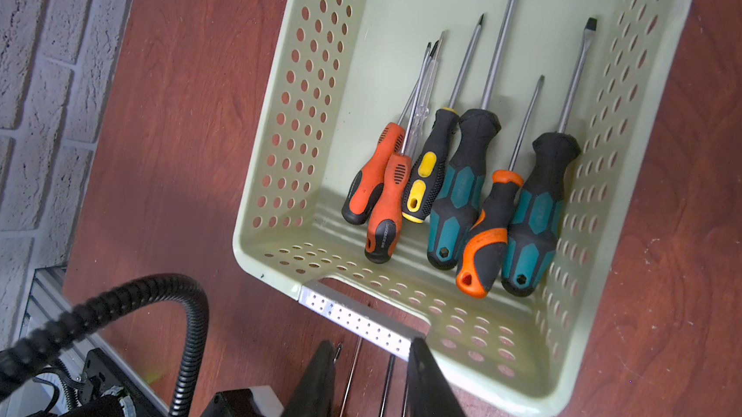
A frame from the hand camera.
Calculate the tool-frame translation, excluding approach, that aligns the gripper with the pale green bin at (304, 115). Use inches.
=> left: 2.4 in and up: 1.3 in
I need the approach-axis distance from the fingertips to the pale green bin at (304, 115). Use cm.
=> 17.6 cm
